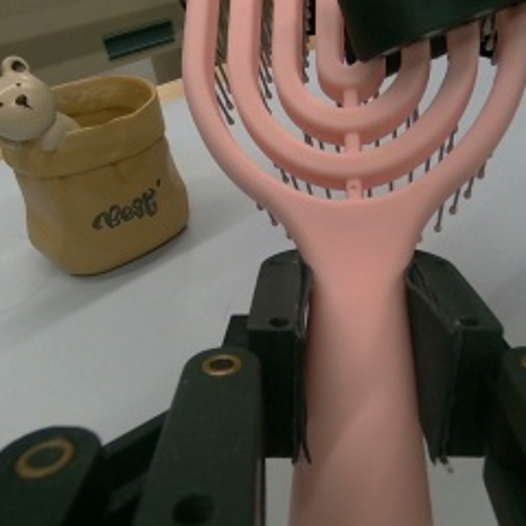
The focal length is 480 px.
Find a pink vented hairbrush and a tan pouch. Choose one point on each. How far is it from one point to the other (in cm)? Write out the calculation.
Pink vented hairbrush: pixel (371, 154), depth ≈ 8.6 cm
Tan pouch: pixel (104, 189), depth ≈ 22.3 cm
Offset in the image plane ≈ 10.7 cm
Depth offset = 22.3 − 8.6 = 13.7 cm
Total distance = √(offset in the image plane² + depth offset²) = √(10.7² + 13.7²) = 17.4 cm
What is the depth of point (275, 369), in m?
0.071
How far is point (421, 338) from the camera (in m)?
0.081
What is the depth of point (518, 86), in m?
0.082
